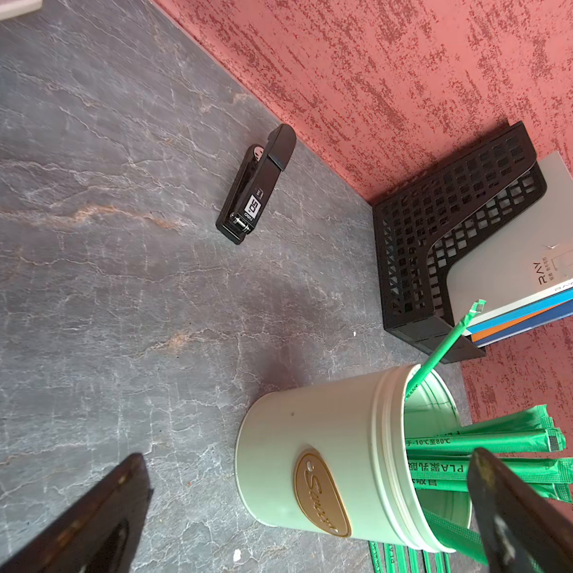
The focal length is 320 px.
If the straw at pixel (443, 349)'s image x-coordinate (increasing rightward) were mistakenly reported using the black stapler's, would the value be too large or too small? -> Too small.
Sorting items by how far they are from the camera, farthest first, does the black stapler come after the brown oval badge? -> No.
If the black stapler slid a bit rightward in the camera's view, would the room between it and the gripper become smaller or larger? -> Smaller.
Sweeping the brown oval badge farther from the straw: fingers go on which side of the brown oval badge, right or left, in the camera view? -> Right.
